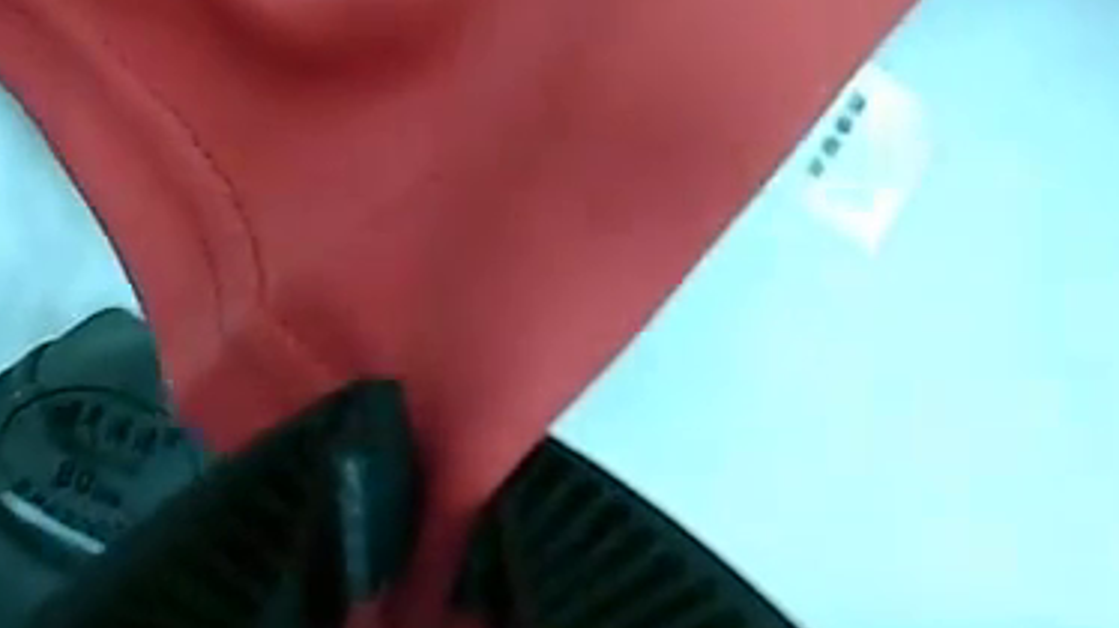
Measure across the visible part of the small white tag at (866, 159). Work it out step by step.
Real span ≈ 2.3 cm
Endpoints: (825, 221), (910, 95)
Apparent span = √((910 - 825)² + (221 - 95)²) = 152 px
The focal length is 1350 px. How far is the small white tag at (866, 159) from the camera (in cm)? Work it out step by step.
Distance = focal length · real span / apparent span = 1350 · 2.3 / 152 = 20.4 cm
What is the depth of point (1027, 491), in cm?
22.4
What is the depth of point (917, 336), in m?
0.217
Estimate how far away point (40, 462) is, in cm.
20.6
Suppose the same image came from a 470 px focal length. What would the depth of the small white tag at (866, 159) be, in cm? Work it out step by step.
Distance = focal length · real span / apparent span = 470 · 2.3 / 152 = 7.1 cm
